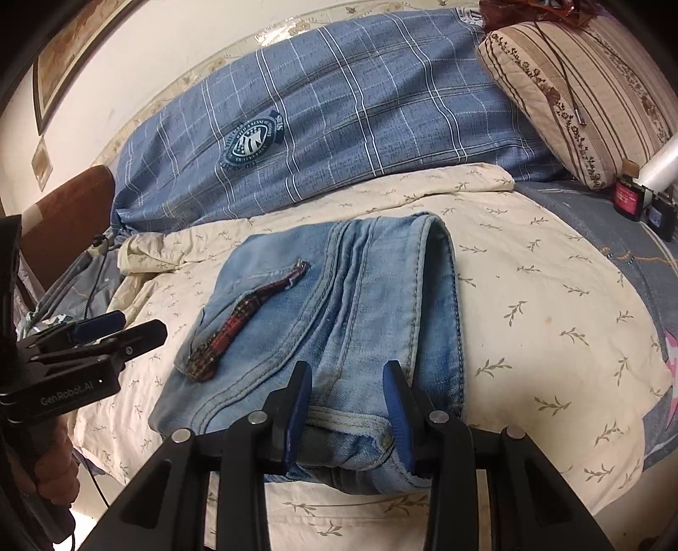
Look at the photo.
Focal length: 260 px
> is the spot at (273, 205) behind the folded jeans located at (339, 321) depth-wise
yes
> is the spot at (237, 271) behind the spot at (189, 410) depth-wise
yes
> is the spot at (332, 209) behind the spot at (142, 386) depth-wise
yes
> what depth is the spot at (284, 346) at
147 mm
